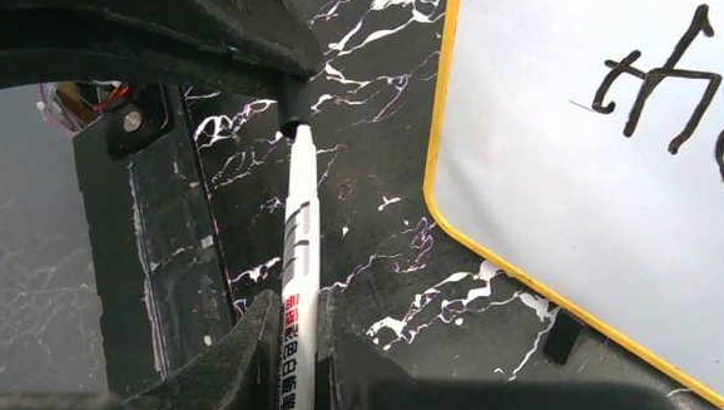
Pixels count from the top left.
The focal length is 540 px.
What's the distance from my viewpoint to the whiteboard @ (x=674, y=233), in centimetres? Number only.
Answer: 22
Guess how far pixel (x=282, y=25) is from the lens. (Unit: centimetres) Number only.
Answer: 17
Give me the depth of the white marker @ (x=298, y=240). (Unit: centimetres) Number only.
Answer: 15
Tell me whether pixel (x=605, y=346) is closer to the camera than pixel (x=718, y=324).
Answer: nope
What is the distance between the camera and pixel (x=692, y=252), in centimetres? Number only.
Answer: 22
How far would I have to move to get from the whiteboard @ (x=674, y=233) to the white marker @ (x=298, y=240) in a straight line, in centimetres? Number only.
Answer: 16
